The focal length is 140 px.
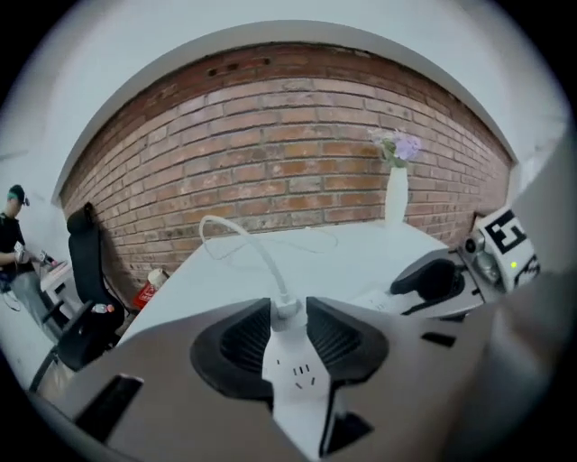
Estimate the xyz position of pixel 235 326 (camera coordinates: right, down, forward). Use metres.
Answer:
(-0.029, 0.053, 0.063)

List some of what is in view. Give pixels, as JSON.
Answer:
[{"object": "charger", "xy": [287, 347]}]

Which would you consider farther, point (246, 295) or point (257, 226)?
point (257, 226)

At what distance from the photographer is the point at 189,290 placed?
0.252 m

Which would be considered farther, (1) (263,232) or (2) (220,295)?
(1) (263,232)

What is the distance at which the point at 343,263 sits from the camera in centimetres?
29.5

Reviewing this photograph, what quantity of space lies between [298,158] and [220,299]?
445 millimetres

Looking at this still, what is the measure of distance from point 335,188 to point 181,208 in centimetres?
59.6

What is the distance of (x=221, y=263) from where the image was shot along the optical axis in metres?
0.342

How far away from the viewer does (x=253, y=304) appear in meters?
0.096

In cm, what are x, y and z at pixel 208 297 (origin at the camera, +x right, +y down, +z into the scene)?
(-16.0, 13.5, 23.4)

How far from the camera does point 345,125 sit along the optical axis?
375mm

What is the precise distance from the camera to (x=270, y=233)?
489 mm

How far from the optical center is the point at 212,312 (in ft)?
0.240

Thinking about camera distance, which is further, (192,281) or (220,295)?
(192,281)

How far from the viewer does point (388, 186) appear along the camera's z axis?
391 millimetres

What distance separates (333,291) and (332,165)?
391 millimetres

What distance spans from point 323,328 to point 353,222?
488 mm
